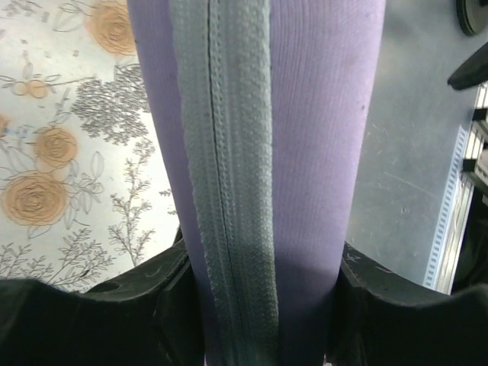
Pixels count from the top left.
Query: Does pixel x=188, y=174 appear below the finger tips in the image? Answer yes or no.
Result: no
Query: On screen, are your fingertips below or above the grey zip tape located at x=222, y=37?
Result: below
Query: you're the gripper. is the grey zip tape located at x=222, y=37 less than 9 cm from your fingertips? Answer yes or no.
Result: no
